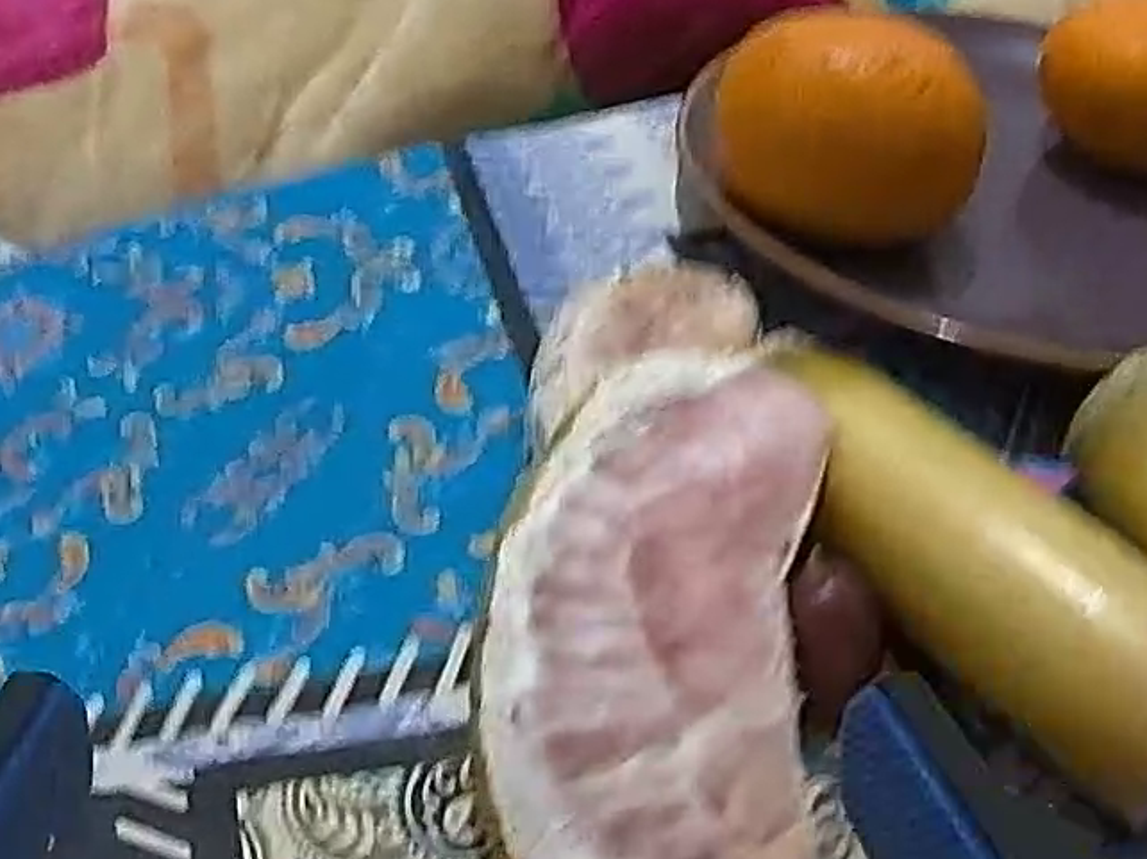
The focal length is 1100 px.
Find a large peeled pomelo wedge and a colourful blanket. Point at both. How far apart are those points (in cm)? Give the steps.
Large peeled pomelo wedge: at (644, 777), depth ~ 14.9 cm
Colourful blanket: at (49, 4), depth ~ 50.9 cm
Gap across the image ~ 34.8 cm
Depth gap = 50.9 - 14.9 = 36.0 cm
Total distance = sqrt(gap across the image**2 + depth gap**2) = sqrt(34.8**2 + 36.0**2) = 50.1 cm
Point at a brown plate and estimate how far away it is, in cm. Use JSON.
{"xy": [1062, 263], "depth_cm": 25.6}
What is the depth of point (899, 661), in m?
0.181
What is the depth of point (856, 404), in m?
0.190
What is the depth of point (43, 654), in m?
0.203
